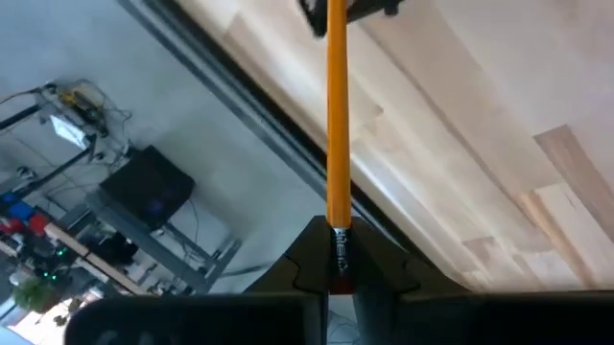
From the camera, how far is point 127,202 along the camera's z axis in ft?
7.382

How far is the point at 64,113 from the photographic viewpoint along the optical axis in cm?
249.4

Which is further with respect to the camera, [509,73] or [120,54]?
[120,54]

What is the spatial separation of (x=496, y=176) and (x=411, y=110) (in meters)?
0.100

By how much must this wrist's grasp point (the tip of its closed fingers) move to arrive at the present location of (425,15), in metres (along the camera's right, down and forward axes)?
(0.074, -0.135, 0.114)

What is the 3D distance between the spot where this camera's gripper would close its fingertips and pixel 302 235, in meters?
0.025

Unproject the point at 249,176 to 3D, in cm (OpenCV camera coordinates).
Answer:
(-41.5, 0.6, 216.6)

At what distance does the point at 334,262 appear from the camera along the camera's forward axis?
0.299 ft

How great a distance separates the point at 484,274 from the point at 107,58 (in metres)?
2.368

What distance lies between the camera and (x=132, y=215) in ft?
7.353

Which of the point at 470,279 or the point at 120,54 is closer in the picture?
the point at 470,279

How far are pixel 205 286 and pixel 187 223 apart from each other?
71.2 cm

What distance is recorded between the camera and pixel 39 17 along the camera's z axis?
2.006m

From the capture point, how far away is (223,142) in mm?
2035

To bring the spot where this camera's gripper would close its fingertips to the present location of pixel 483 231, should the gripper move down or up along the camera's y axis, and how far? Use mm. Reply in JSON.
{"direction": "down", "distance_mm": 42}

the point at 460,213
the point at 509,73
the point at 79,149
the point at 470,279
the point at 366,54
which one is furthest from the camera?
the point at 79,149

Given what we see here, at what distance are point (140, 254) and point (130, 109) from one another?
47.76 inches

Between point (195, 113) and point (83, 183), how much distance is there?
2.127 metres

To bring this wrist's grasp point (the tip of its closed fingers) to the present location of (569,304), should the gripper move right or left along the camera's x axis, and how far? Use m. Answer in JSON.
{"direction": "right", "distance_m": 0.019}

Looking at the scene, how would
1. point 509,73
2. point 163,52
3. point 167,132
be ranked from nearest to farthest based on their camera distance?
1. point 509,73
2. point 163,52
3. point 167,132

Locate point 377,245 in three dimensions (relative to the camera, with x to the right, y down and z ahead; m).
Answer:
(0.017, 0.018, 0.080)

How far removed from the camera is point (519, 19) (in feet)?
0.656

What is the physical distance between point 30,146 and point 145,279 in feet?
6.803

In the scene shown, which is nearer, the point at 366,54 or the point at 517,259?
the point at 366,54

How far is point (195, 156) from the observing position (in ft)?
7.581

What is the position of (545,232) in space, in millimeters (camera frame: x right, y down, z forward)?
(230, 55, 300)

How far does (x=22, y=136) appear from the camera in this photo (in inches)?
125.52
